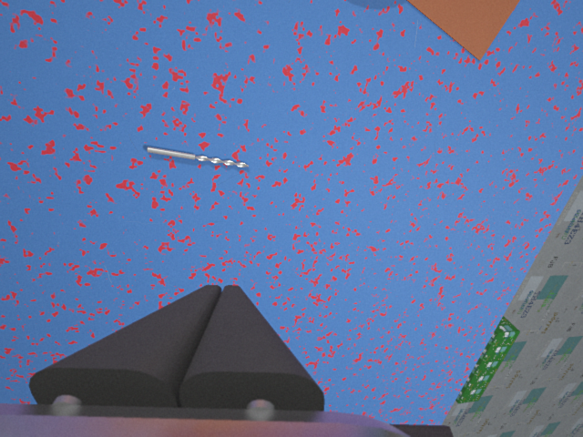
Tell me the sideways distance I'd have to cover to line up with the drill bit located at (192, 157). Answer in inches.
Looks like 1.5 inches left.

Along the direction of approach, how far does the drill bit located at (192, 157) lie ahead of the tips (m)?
Estimated 0.106 meters.

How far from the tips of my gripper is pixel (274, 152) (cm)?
The fingertips are 12.3 centimeters from pixel (274, 152).

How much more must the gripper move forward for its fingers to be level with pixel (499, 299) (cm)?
It's 18.1 centimeters.

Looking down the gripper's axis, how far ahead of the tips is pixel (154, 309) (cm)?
About 9.6 centimeters.

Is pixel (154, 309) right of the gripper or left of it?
Left, no doubt.

